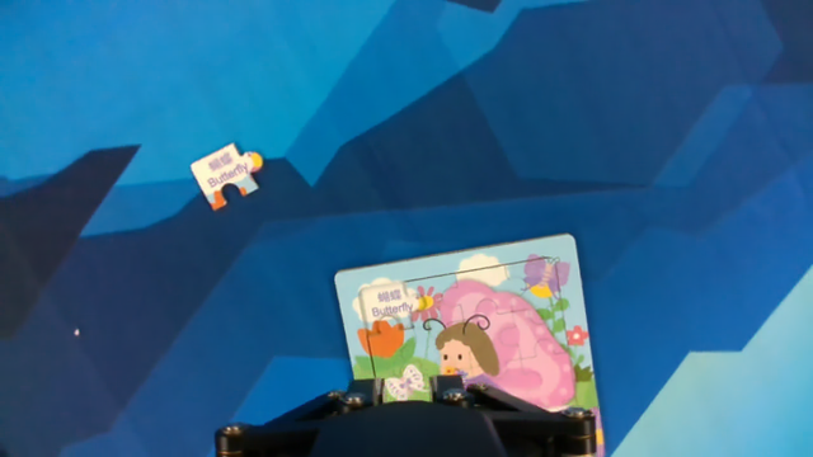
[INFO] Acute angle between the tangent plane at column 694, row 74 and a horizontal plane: 0°
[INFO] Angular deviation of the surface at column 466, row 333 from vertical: 89°
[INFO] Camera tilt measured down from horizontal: 82°
